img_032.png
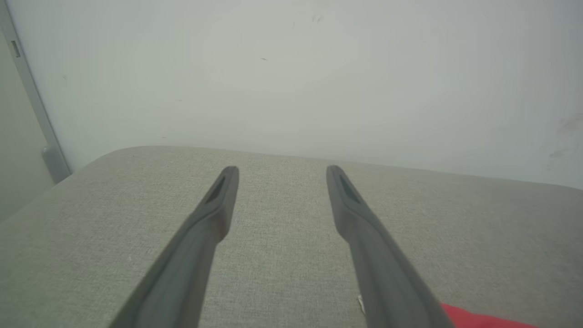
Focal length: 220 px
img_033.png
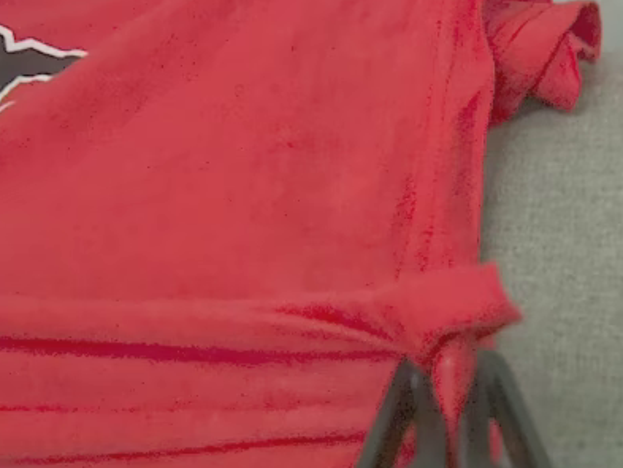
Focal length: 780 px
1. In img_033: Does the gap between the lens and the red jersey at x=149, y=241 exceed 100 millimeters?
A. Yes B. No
A.
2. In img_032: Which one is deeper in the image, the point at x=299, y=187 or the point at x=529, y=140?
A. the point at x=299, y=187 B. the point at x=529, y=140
B.
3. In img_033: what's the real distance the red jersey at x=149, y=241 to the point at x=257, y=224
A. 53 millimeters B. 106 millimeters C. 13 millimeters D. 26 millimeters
D.
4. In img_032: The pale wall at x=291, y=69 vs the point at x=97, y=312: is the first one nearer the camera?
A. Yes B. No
B.
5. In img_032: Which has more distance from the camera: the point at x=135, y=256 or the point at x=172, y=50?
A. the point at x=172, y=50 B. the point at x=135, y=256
A.
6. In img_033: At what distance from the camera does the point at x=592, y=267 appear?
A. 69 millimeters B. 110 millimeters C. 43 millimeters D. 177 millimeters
D.
